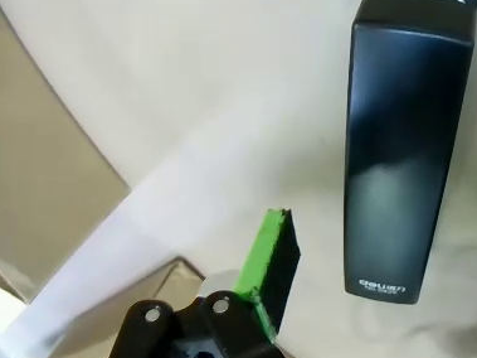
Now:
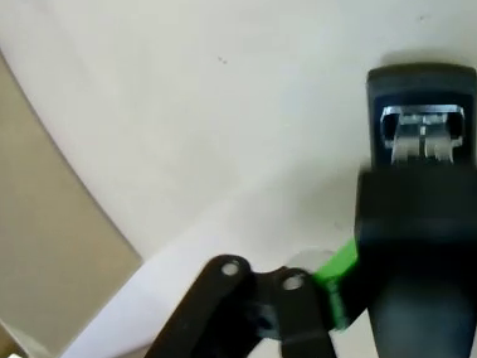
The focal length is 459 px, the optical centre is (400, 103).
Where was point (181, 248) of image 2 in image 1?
[167, 172]
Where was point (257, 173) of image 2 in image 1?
[239, 85]
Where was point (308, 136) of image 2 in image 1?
[290, 43]
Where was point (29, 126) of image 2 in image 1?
[18, 59]
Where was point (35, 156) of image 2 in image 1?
[23, 88]
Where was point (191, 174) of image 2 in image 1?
[175, 91]
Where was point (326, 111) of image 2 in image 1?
[307, 16]
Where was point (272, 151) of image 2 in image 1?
[254, 61]
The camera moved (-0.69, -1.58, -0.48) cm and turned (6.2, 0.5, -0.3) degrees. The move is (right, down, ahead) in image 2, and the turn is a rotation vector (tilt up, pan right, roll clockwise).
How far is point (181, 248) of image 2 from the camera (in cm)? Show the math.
Same point in image 1: (167, 172)
Lens distortion: too large to triangulate
Estimated depth ≈ 18.6 cm
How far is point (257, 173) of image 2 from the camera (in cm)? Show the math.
Same point in image 1: (239, 85)
Lens distortion: too large to triangulate
Estimated depth ≈ 16.9 cm
